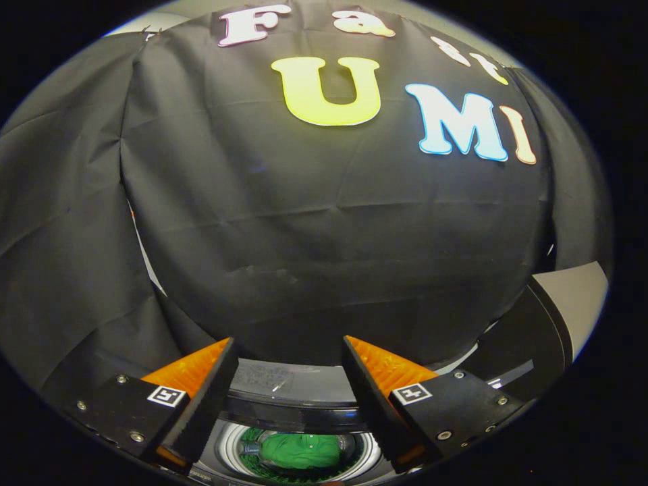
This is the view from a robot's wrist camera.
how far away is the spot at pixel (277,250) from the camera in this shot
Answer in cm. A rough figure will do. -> Its depth is about 64 centimetres.
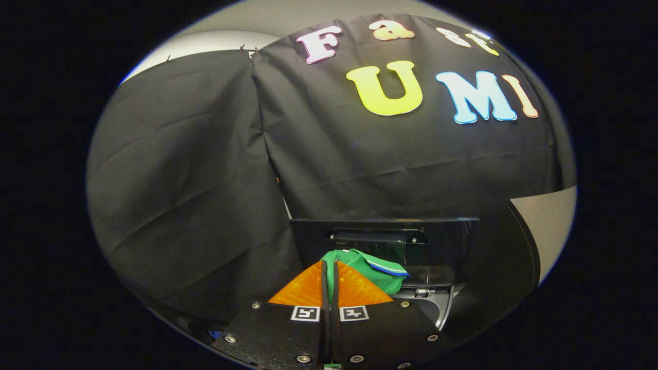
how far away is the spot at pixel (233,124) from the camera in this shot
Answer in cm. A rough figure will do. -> Its depth is about 62 centimetres.
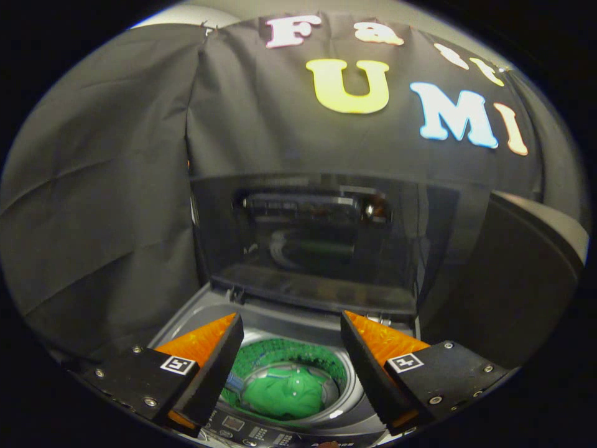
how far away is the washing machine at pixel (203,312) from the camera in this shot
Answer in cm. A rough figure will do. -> Its depth is about 30 centimetres.
